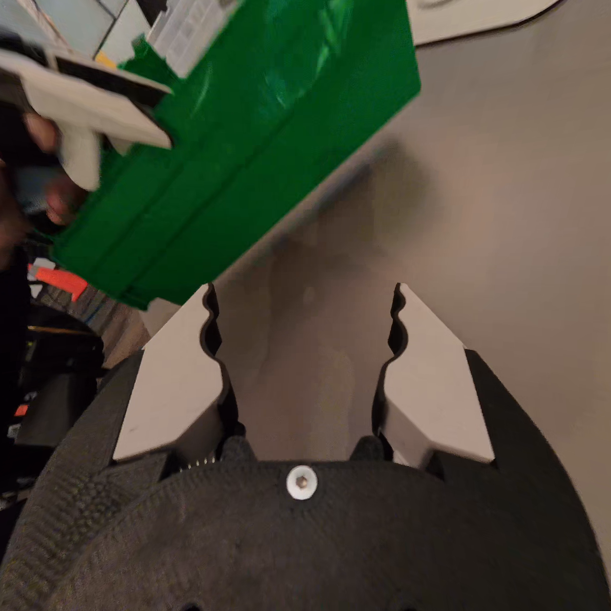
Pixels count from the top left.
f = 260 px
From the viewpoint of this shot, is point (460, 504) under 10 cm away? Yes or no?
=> yes
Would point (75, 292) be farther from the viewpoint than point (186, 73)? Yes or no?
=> yes
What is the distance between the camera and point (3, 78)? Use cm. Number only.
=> 12.5
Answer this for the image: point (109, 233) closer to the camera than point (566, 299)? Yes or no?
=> no
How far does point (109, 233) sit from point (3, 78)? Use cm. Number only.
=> 8.6
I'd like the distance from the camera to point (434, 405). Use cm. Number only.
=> 6.8
